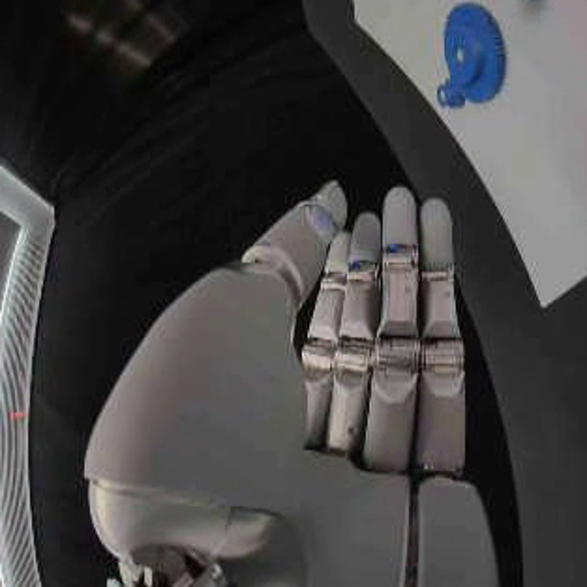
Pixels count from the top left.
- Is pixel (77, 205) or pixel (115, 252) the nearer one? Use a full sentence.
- Of pixel (77, 205) and pixel (115, 252), nearest the camera position is pixel (115, 252).
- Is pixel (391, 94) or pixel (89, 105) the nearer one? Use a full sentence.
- Of pixel (391, 94) and pixel (89, 105), nearest the camera position is pixel (391, 94).
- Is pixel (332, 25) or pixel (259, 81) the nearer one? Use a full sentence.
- Of pixel (332, 25) and pixel (259, 81), nearest the camera position is pixel (332, 25).
